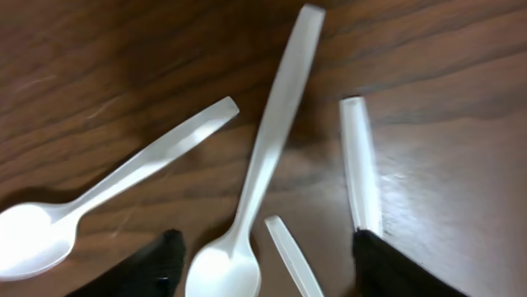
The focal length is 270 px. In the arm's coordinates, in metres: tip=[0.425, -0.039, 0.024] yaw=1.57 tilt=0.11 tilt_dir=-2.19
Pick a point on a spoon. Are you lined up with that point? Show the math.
Spoon: pixel (37, 223)
Where the gripper would land: (270, 194)
Offset right in the picture: about -0.119 m
Offset up in the picture: about -0.022 m
Picture right, in the arm's axes = (cos(yaw), sin(yaw)) = (cos(1.57), sin(1.57)) = (0.001, 1.000)
Picture up, in the arm's axes = (-sin(yaw), cos(yaw)) = (-1.000, 0.001)
Move = offset right * picture right + offset up * picture up = -0.119 * (0.001, 1.000) + (-0.022) * (-1.000, 0.001) = (0.022, -0.119) m
Goal = tip + move = (0.425, -0.039) + (0.022, -0.119) = (0.447, -0.158) m
Distance to move = sqrt(0.022^2 + (-0.119)^2) = 0.121 m
Lined up (within 0.02 m)? 0.121 >= 0.02, so no
